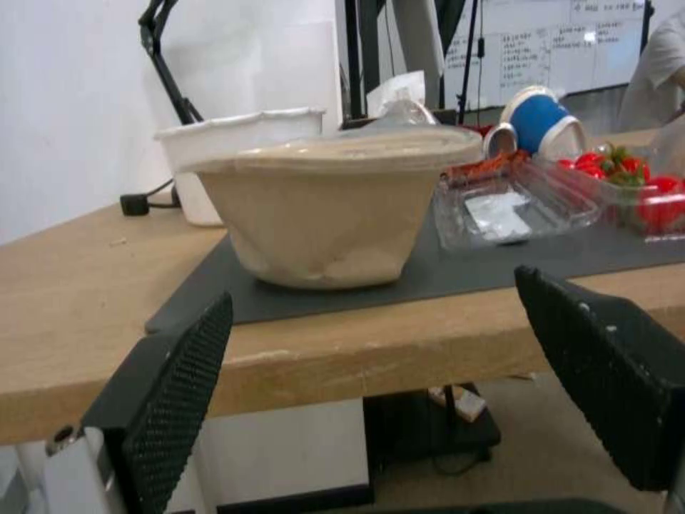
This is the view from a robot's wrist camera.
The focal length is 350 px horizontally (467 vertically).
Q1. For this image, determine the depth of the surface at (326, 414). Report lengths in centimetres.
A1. around 92.9 centimetres

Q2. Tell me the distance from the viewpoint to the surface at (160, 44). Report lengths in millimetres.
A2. around 648 millimetres

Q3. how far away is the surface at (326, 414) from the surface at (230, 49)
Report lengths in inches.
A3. around 27.4 inches

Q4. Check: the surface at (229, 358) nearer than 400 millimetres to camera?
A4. yes

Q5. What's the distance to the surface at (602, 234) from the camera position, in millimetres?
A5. around 237 millimetres

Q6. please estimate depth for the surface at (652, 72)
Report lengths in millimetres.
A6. around 1513 millimetres

